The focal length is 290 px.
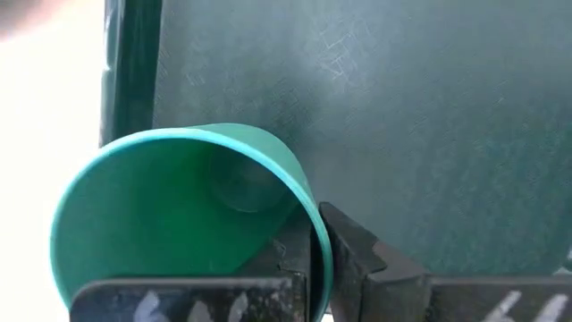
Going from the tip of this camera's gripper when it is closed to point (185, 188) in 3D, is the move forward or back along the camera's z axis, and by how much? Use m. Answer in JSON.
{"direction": "forward", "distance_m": 0.053}

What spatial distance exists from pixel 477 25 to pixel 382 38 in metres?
0.07

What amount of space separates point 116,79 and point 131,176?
0.09 meters

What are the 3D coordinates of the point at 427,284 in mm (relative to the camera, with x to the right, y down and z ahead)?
(17, 15, 36)

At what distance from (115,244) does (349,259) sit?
9.3cm

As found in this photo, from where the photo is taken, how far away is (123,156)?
3.82 inches

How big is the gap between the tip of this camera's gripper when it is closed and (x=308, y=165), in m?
0.10

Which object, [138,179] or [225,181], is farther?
[225,181]

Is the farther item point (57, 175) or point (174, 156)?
point (57, 175)

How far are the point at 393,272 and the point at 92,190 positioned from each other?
93 mm

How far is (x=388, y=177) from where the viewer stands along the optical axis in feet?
0.71

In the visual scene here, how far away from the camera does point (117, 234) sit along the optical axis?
0.11 meters

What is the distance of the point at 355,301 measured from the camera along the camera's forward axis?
62 millimetres

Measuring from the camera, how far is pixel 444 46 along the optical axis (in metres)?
0.20

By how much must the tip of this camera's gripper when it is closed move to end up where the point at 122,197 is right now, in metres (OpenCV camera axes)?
(-0.076, -0.006, 0.005)

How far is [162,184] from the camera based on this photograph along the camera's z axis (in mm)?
141

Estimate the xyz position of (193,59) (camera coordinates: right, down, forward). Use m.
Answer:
(-0.062, -0.068, 0.189)

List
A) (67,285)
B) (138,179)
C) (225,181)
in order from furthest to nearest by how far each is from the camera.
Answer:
(225,181)
(138,179)
(67,285)

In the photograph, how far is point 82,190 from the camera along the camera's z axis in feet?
0.29

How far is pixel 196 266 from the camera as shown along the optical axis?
0.441 feet

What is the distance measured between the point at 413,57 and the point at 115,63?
0.19 meters

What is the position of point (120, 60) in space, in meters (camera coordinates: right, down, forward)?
(-0.099, -0.061, 0.169)

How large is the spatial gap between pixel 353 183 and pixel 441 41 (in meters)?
0.12

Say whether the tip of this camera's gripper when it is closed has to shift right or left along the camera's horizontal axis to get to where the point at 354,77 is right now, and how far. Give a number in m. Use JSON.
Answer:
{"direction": "right", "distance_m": 0.035}

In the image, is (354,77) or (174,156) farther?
(354,77)

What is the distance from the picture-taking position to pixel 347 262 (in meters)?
0.07

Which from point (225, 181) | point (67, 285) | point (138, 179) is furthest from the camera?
point (225, 181)
